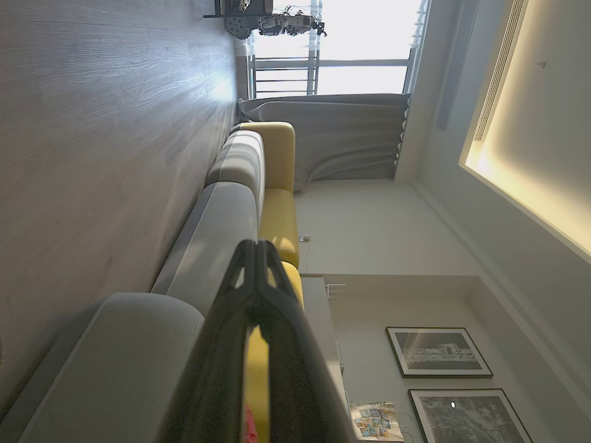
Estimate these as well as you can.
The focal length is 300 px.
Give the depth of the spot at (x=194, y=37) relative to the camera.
1.67 m.
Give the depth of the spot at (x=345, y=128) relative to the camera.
3.96 m.
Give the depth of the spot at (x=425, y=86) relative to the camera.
3.96 m.
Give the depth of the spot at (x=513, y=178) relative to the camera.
3.11 m.
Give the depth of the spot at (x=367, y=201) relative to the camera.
3.85 m.
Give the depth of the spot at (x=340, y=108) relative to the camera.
3.83 m.
